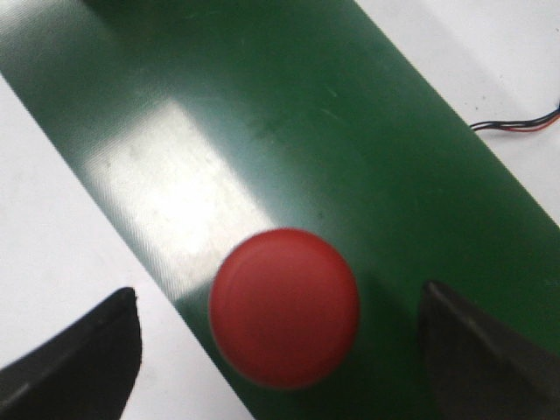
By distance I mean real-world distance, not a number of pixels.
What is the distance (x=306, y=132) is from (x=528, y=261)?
0.11m

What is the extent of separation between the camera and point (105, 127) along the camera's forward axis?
19.5cm

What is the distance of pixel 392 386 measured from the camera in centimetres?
17.7

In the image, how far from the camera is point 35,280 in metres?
0.25

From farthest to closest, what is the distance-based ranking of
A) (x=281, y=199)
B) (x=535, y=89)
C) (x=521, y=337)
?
(x=535, y=89) > (x=281, y=199) > (x=521, y=337)

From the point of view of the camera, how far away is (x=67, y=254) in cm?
25.6

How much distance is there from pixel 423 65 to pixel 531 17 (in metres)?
0.08

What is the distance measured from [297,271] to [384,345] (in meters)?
0.09

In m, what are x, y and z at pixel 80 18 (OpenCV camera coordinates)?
(-0.092, -0.085, 0.203)

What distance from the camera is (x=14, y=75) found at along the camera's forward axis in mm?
199

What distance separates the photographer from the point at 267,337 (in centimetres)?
10.4

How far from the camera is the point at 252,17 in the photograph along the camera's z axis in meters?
0.20

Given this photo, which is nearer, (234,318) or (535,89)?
(234,318)

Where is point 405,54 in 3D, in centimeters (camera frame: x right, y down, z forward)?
(8.0, -9.1, 27.2)

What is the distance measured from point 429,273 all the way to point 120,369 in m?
0.13

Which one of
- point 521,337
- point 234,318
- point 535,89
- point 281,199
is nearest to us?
point 521,337

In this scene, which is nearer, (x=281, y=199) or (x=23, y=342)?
(x=281, y=199)

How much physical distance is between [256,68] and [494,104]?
15.8 cm

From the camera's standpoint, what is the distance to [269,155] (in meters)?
0.19

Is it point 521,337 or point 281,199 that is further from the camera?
point 281,199

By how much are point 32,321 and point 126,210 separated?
4.57 inches

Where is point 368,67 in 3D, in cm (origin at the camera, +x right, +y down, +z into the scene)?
(4.2, -6.1, 19.8)

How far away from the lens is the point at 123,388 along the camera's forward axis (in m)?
0.10
